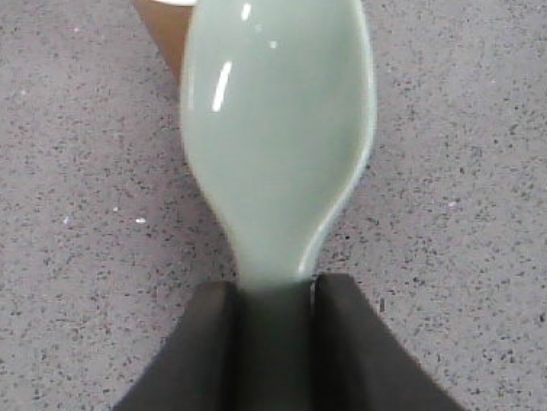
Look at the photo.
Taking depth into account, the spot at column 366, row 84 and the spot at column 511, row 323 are 25cm apart.
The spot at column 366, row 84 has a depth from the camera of 13cm.
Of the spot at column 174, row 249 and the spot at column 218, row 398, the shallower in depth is the spot at column 218, row 398.
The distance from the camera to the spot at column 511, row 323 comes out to 36cm.
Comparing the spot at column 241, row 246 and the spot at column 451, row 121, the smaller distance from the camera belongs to the spot at column 241, row 246.
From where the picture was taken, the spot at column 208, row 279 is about 37cm away.
